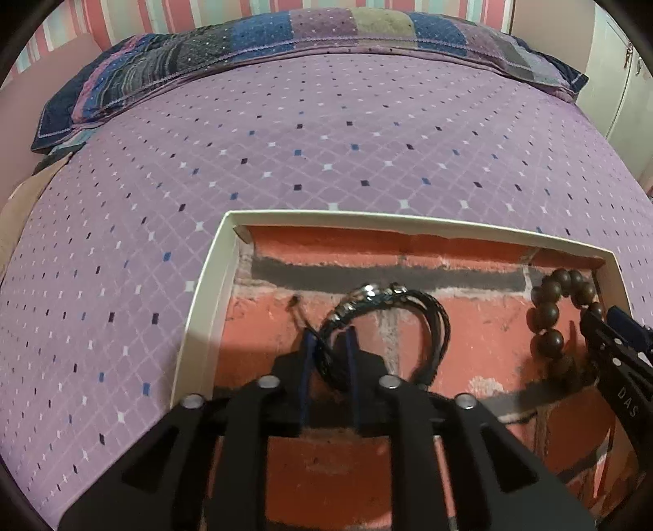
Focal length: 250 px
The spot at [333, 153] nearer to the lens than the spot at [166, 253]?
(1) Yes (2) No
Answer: 2
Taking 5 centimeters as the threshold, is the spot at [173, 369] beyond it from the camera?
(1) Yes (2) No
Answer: 1
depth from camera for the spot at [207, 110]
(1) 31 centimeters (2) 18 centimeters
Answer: 1
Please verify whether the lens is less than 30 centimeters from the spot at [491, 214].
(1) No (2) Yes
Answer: 2
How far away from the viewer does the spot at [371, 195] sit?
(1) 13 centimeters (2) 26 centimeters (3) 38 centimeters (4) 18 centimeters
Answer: 4
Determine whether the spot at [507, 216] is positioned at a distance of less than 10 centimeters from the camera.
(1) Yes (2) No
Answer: 2
